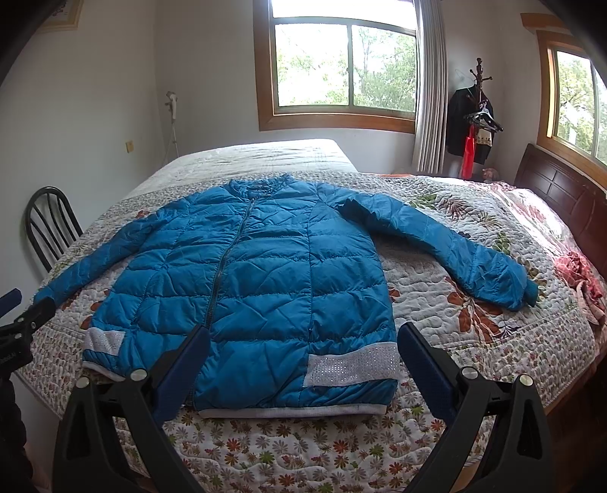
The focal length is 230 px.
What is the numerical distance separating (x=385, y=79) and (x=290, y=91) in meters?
0.909

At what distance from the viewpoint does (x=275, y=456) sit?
6.01 inches

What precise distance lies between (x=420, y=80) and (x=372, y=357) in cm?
232.5

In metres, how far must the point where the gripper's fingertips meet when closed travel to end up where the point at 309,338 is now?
0.118

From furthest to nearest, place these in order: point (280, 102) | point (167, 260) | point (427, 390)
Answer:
1. point (280, 102)
2. point (167, 260)
3. point (427, 390)

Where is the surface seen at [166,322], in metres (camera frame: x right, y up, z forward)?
(-0.172, -0.080, 0.250)

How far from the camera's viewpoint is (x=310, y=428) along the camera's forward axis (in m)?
0.176

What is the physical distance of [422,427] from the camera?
163mm

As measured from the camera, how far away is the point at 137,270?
34.4cm

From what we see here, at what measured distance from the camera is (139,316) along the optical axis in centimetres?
25.7

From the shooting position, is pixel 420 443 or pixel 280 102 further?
pixel 280 102

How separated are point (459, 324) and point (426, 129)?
208.7 cm

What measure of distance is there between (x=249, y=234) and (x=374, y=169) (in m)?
2.003

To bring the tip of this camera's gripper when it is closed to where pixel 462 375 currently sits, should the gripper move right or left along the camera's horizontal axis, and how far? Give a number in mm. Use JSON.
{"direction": "right", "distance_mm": 56}

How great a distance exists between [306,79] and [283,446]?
2.317 meters

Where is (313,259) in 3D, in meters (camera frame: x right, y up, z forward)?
(0.016, 0.000, 0.336)

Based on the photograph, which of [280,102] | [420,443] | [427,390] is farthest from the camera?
[280,102]

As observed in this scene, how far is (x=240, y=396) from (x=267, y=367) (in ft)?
0.130

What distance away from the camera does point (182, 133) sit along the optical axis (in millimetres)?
1681

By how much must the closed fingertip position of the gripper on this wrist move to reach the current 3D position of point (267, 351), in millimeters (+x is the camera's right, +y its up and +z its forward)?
(-36, -55, 88)

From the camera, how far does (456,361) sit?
0.219m

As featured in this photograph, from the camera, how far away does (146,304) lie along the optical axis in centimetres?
27.5

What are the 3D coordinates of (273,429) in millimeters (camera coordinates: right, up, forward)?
(-28, -161, 175)

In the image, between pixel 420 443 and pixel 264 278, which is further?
pixel 264 278

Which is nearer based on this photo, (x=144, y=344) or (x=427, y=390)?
(x=427, y=390)

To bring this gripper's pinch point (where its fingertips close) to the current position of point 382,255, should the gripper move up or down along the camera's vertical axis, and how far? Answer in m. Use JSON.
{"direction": "up", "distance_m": 0.043}

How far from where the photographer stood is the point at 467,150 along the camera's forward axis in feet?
5.300
